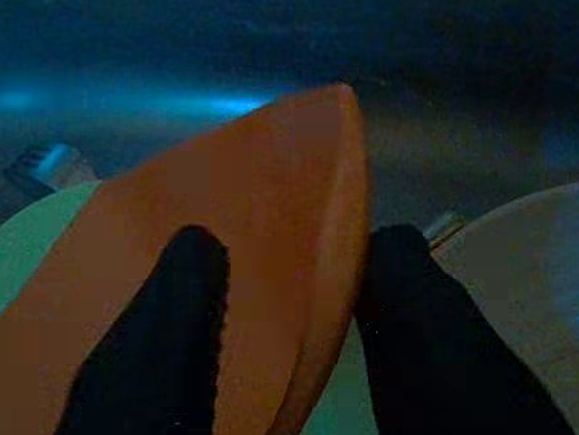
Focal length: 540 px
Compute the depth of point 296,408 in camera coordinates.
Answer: Roughly 8.0 cm
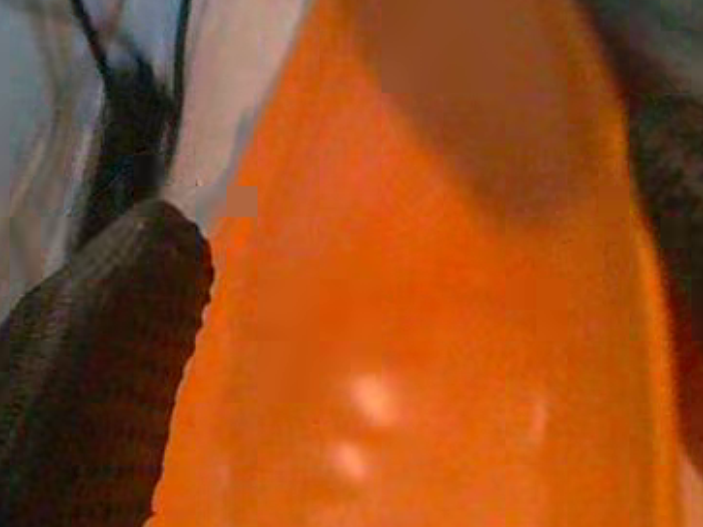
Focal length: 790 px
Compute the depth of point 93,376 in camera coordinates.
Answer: Roughly 7.5 cm
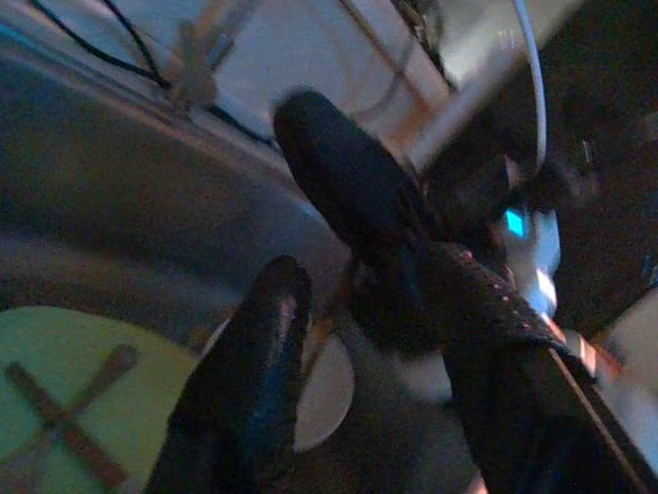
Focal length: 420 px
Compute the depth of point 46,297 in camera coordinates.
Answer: Roughly 36.0 cm
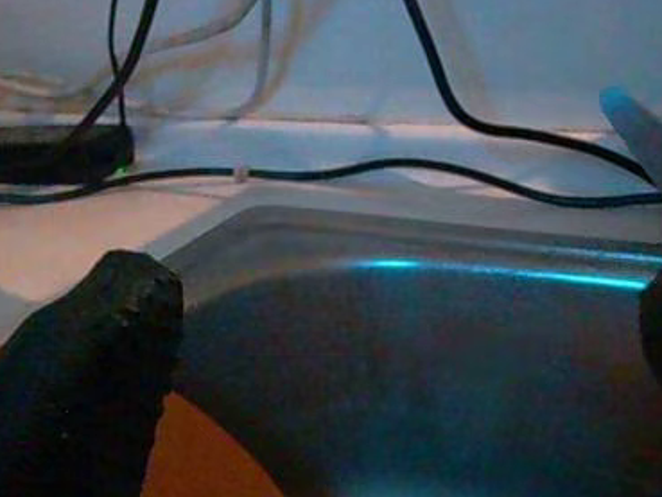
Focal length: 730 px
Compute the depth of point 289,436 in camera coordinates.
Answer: Roughly 39.6 cm
